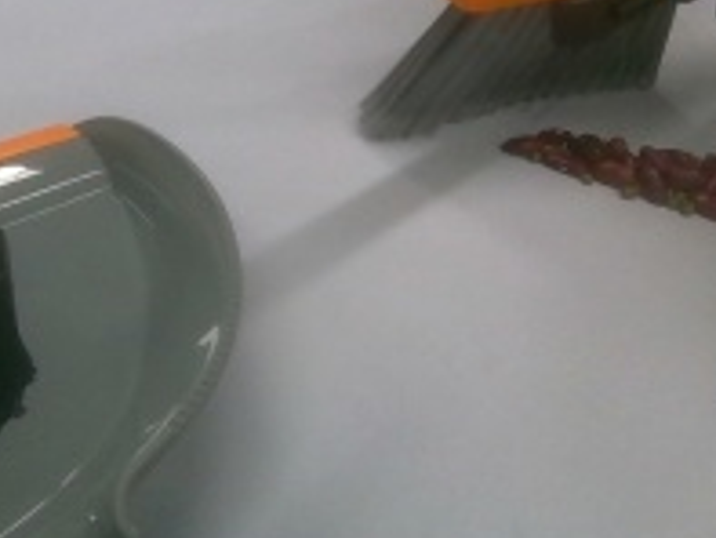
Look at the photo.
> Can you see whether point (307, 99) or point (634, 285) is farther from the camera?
point (307, 99)
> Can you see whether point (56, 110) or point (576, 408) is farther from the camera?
point (56, 110)
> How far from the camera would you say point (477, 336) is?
22.2 centimeters
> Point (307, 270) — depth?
23.0 centimeters
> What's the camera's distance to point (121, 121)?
23.4 centimeters
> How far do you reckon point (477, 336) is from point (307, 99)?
12.6 centimeters
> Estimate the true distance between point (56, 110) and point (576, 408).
19.6 centimeters
